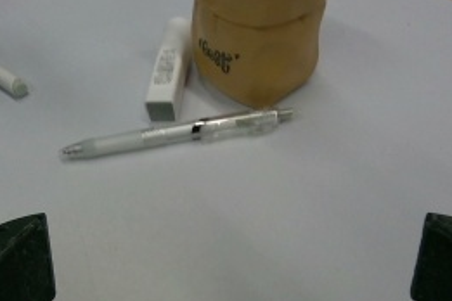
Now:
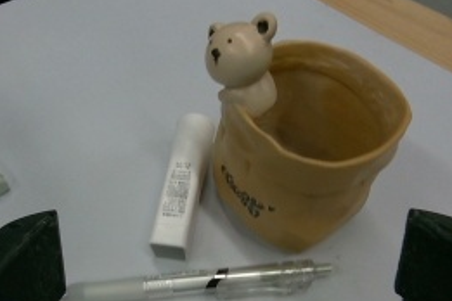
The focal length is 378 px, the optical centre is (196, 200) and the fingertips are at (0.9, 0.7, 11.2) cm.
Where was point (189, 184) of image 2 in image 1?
[175, 63]
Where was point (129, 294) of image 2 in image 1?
[130, 144]
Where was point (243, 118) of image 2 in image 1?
out of view
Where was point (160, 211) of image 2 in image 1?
[152, 81]
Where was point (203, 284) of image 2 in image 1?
[189, 131]
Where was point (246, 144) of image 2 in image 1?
out of view
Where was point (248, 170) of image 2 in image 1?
[216, 25]
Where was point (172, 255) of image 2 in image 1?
[164, 117]
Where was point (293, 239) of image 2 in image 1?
[259, 88]
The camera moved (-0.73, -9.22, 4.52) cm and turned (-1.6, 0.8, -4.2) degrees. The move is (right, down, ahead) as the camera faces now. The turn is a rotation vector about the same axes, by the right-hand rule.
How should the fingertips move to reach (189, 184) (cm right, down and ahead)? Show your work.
Same point in image 1: (175, 63)
Lens distortion: small
Corrected for the turn = (175, 63) rotated by (1.6, -0.8, 4.2) degrees = (180, 49)
Disparity in y = 49 - 184 = -135 px
Pixels from centre = 49 - 200 = -151 px
Depth = (focal length * move down - pixels from centre * move ahead) / disparity = (378 * (-9.22) - (-151) * 4.52) / (-135) = (-3485.16 - (-682.52)) / (-135) = -2802.64 / (-135) = 20.8 cm
Right of the camera = (x - centre x) * depth / focal length = (189 - 196) * 20.8 / 378 = -0.4 cm
Down from the camera = (y - centre y) * depth / focal length = (184 - 200) * 20.8 / 378 = -0.9 cm
Offset = (right, down, depth) - fingertips = (-0.4, -0.9, 20.8) - (0.9, 0.7, 11.2) = (-1.3, -1.6, 9.6) cm
If I closed now, would that point be between the fingertips? no
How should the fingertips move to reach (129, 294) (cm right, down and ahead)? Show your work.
Same point in image 1: (130, 144)
Lens distortion: small
Corrected for the turn = (130, 144) rotated by (1.6, -0.8, 4.2) degrees = (129, 128)
Disparity in y = 128 - 294 = -166 px
Pixels from centre = 128 - 200 = -72 px
Depth = (focal length * move down - pixels from centre * move ahead) / disparity = (378 * (-9.22) - (-72) * 4.52) / (-166) = (-3485.16 - (-325.44)) / (-166) = -3159.72 / (-166) = 19.0 cm
Right of the camera = (x - centre x) * depth / focal length = (129 - 196) * 19.0 / 378 = -3.4 cm
Down from the camera = (y - centre y) * depth / focal length = (294 - 200) * 19.0 / 378 = 4.7 cm
Offset = (right, down, depth) - fingertips = (-3.4, 4.7, 19.0) - (0.9, 0.7, 11.2) = (-4.3, 4.0, 7.8) cm
If I closed now, would that point be between the fingertips? no
